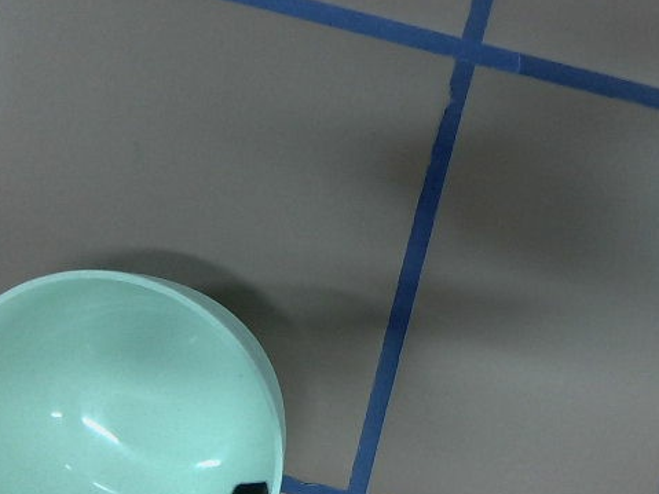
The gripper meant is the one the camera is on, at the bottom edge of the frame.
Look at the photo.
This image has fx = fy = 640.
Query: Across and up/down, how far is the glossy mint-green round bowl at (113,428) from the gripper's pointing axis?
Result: 16 centimetres to the left, 4 centimetres down
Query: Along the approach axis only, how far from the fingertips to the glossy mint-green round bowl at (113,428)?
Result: 15 centimetres
